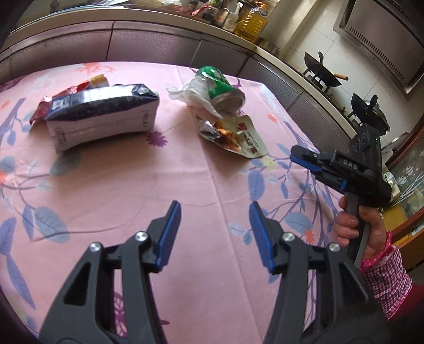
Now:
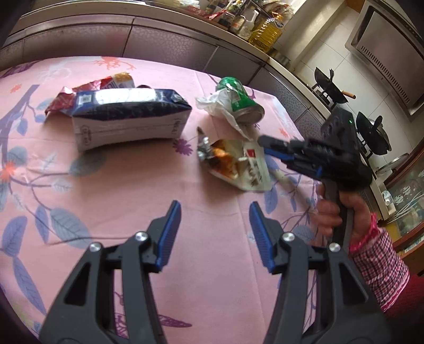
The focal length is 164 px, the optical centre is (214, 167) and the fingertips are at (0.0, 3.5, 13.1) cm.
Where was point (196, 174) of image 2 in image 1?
[169, 164]
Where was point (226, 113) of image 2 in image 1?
[202, 100]
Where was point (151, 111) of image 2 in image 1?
[117, 106]
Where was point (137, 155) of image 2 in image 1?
[110, 151]
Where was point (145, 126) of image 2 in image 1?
[113, 121]
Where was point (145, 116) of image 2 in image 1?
[112, 111]
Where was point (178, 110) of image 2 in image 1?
[144, 102]
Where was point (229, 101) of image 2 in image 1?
[206, 89]
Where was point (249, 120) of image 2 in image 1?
[230, 106]
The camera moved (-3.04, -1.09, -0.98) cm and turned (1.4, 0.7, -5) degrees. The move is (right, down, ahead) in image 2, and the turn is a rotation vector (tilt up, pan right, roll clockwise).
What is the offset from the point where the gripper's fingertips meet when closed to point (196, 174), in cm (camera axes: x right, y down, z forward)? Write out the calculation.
Same point in image 1: (169, 164)
Lens distortion: small
Corrected for the turn = (169, 164) rotated by (-1.4, -0.7, 5) degrees = (167, 164)
Parallax in x = 167 − 196 = -29 px
Pixels from centre = 167 − 214 = -47 px
Depth = (focal length × move right − pixels from centre × move ahead) ÷ parallax = (164 × (-3.04) − (-47) × (-0.98)) ÷ (-29) = (-498.56 − 46.06) ÷ (-29) = -544.62 ÷ (-29) = 18.8 cm
Right of the camera = (x − centre x) × depth ÷ focal length = (196 − 214) × 18.8 ÷ 164 = -2.1 cm
Down from the camera = (y − centre y) × depth ÷ focal length = (174 − 167) × 18.8 ÷ 164 = 0.8 cm
From the fingertips = (right, down, depth) − fingertips = (-2.1, 0.8, 18.8) − (0.0, 3.5, 13.1) = (-2.1, -2.7, 5.7) cm
Would the fingertips close on that exact spot? no
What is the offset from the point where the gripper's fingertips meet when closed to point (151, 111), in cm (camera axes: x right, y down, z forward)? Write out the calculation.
Same point in image 1: (117, 106)
Lens distortion: too large to triangulate
Depth ≈ 13.9 cm
Right of the camera ≈ -5.9 cm
Down from the camera ≈ -5.3 cm
From the fingertips = (right, down, depth) − fingertips = (-5.9, -5.3, 13.9) − (0.0, 3.5, 13.1) = (-5.9, -8.8, 0.8) cm
Would the fingertips close on that exact spot? no
